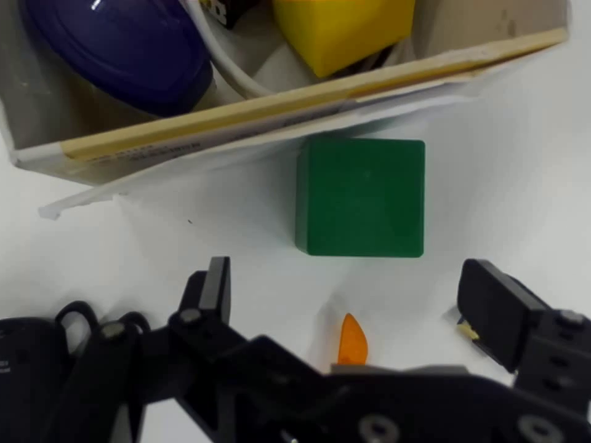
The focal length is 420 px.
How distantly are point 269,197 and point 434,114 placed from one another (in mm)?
99

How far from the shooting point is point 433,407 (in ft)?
0.268

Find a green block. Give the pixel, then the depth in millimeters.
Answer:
[365,197], 177 millimeters

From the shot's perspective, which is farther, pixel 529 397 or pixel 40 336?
pixel 40 336

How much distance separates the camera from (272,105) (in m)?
0.126

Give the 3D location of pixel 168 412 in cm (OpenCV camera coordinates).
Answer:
(-6.6, 10.0, 21.5)

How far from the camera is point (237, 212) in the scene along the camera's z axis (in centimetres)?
22.1

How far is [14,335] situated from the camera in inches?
7.22

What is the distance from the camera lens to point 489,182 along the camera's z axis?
9.31 inches

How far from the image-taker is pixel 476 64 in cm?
13.7

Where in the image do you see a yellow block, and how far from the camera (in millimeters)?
(346, 31), 184 millimeters

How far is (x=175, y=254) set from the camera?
217 mm

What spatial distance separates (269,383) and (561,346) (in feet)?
0.222

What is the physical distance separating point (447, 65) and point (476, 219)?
124 mm

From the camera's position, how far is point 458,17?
0.191 meters

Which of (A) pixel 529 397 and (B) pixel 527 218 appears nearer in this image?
(A) pixel 529 397

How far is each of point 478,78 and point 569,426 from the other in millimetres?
101

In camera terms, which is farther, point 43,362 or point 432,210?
point 432,210

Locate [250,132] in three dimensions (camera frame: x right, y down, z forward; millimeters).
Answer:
(-16, -31, 146)

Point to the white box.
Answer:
(266,116)
